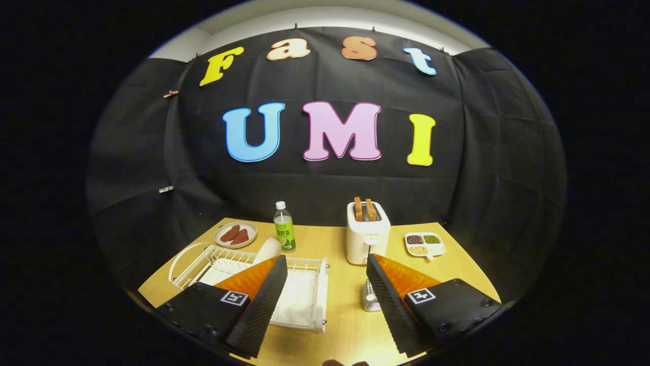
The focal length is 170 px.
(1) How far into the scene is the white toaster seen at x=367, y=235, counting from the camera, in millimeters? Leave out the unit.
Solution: 426
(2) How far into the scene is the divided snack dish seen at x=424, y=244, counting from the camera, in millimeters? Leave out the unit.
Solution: 523
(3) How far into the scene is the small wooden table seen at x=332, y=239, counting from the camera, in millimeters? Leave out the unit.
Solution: 633
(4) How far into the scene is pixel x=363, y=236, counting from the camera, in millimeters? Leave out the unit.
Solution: 428
